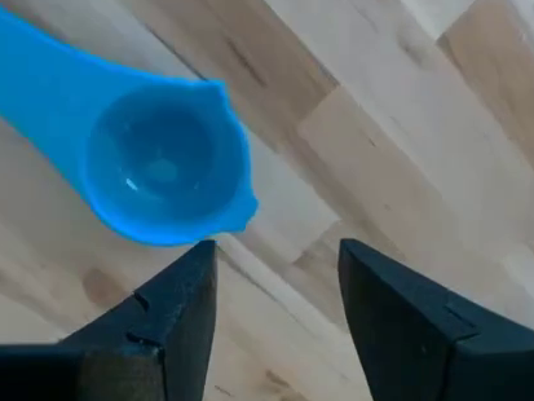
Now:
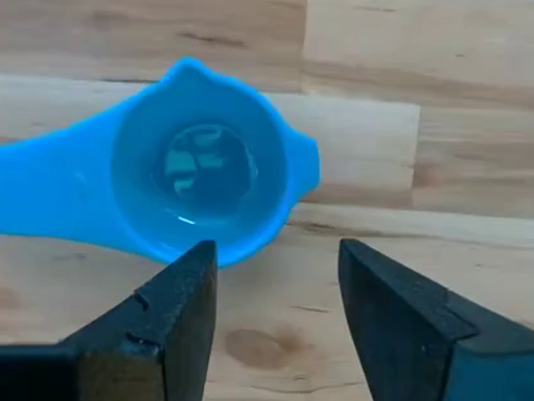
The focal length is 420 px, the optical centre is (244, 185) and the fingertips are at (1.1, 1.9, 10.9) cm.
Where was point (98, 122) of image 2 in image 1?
[123, 76]
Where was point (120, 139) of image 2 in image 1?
[129, 101]
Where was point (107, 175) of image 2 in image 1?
[96, 119]
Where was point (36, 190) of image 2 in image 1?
[26, 81]
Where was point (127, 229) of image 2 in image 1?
[81, 165]
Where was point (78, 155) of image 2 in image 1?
[84, 86]
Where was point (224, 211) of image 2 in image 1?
[158, 191]
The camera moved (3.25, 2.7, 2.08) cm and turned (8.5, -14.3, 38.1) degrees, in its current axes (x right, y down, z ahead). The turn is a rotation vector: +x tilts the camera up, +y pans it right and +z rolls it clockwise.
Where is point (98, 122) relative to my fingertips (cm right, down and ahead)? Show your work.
In image 1: (123, 76)
Lens distortion: small
With the camera's turn undone = (123, 76) rotated by (-8.5, 14.3, -38.1) degrees = (206, 199)
Parallax in x = 206 - 98 = 108 px
Pixels from centre = 206 - 244 = -38 px
Depth = (focal length × move right - pixels from centre × move ahead) / parallax = (420 × 3.25 - (-38) × 2.08) / 108 = (1365 - (-79.04)) / 108 = 1444.04 / 108 = 13.4 cm
Right of the camera = (x - centre x) × depth / focal length = (98 - 244) × 13.4 / 420 = -4.7 cm
Down from the camera = (y - centre y) × depth / focal length = (122 - 185) × 13.4 / 420 = -2.0 cm
From the fingertips = (right, down, depth) - fingertips = (-4.7, -2.0, 13.4) - (1.1, 1.9, 10.9) = (-5.8, -3.9, 2.5) cm
Between the fingers? no
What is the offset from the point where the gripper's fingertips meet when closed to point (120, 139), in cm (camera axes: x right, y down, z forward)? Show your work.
In image 1: (129, 101)
Lens distortion: small
With the camera's turn undone = (129, 101) rotated by (-8.5, 14.3, -38.1) degrees = (224, 214)
Parallax in x = 224 - 120 = 104 px
Pixels from centre = 224 - 244 = -20 px
Depth = (focal length × move right - pixels from centre × move ahead) / parallax = (420 × 3.25 - (-20) × 2.08) / 104 = (1365 - (-41.6)) / 104 = 1406.6 / 104 = 13.5 cm
Right of the camera = (x - centre x) × depth / focal length = (120 - 244) × 13.5 / 420 = -4.0 cm
Down from the camera = (y - centre y) × depth / focal length = (139 - 185) × 13.5 / 420 = -1.5 cm
From the fingertips = (right, down, depth) - fingertips = (-4.0, -1.5, 13.5) - (1.1, 1.9, 10.9) = (-5.1, -3.4, 2.6) cm
Between the fingers? no
